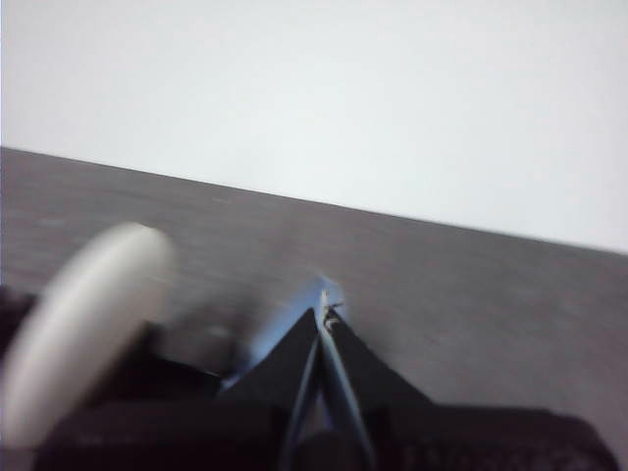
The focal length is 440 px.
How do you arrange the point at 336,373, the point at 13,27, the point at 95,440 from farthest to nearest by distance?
1. the point at 13,27
2. the point at 336,373
3. the point at 95,440

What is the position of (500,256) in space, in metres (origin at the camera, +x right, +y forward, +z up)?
(0.281, 0.696, -0.035)

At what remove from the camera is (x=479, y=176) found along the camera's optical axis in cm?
70.8

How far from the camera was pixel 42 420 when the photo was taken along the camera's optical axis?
30.1cm

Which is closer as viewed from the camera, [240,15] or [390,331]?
[390,331]

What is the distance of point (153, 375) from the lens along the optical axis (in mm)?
459

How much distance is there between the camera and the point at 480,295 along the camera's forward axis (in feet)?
2.016

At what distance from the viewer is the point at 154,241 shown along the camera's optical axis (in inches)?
14.75

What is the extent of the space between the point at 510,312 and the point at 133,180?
0.674 metres

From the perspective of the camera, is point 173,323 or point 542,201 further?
point 542,201

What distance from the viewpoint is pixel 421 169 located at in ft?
2.378

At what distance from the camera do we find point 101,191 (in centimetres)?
77.6

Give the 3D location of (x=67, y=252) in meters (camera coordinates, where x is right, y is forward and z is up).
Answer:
(-0.362, 0.633, -0.027)

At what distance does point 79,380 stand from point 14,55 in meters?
0.714

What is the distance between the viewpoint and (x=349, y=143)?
0.728m

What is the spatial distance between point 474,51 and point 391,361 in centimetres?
43.3

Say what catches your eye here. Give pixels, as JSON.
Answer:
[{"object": "blue plate", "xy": [280, 335]}]

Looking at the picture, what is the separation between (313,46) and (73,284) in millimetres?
499
